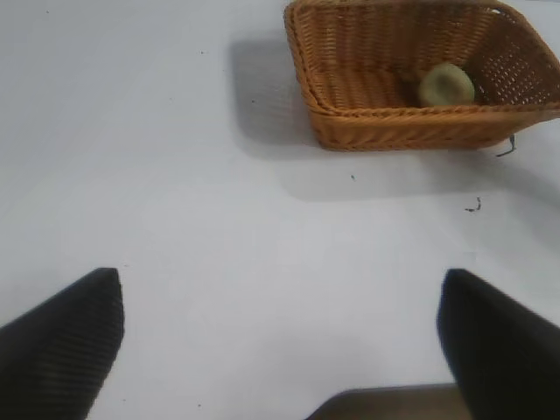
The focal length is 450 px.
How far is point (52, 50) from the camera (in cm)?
48.2
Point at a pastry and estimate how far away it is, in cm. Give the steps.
Location: (446, 85)
Edges: (419, 84), (472, 84)
Span in the image = 472 - 419 = 53 px
True span ≈ 5.3 cm
Distance from the camera = focal length * true span / span in the image = 450 * 5.3 / 53 = 45.0 cm
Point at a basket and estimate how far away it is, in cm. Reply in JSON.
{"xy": [385, 115], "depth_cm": 37.6}
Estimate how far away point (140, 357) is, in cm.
31.1
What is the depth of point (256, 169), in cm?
42.0
